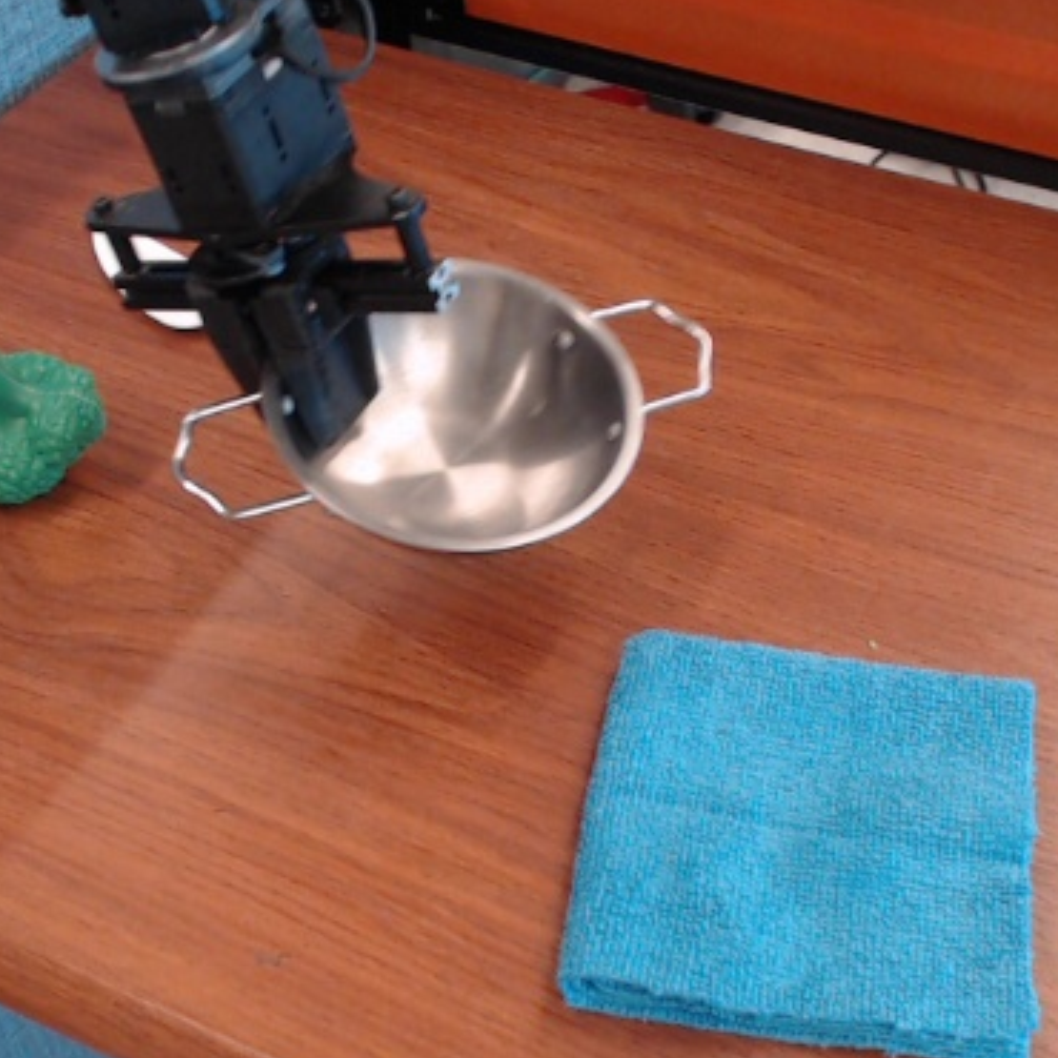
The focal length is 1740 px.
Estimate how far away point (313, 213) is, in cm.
42.1
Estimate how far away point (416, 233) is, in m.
0.41
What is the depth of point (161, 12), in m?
0.39
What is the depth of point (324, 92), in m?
0.43
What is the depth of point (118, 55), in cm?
39.5
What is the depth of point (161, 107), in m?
0.41
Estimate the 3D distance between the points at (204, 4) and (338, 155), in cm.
6.0
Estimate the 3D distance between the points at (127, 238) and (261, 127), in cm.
6.4
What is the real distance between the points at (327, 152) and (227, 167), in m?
0.03
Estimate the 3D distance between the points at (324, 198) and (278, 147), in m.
0.02
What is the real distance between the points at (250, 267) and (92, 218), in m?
0.04
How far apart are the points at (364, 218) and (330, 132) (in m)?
0.04
